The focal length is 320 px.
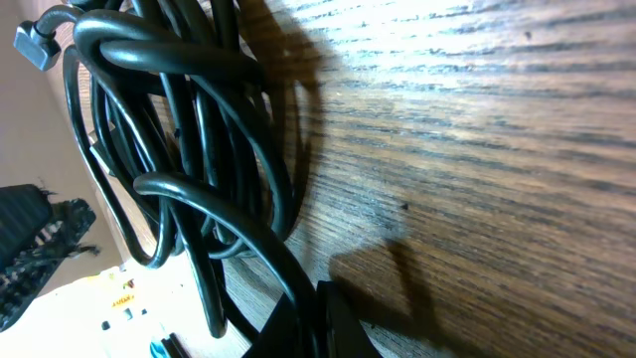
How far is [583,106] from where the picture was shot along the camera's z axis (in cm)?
3.8

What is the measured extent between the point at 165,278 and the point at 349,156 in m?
0.34

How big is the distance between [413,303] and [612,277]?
37 mm

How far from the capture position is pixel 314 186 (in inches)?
3.33

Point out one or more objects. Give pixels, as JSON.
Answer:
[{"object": "cables", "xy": [189, 139]}]

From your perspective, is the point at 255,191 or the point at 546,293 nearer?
the point at 546,293

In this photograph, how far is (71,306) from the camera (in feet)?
5.92

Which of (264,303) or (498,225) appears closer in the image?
(498,225)

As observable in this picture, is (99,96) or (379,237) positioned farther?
(99,96)

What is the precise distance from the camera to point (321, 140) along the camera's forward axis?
76 mm

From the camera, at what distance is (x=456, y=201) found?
2.18 inches

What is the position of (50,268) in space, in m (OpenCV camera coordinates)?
(-0.148, 0.051, 0.178)

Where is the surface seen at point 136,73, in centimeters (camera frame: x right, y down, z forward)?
(-5.0, -2.9, 8.9)

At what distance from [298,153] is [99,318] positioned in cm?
234.9

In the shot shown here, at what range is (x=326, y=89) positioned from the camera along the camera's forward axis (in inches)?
2.72

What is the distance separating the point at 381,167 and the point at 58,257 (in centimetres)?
20.0

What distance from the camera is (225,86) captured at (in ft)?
0.23

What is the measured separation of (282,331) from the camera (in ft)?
0.21
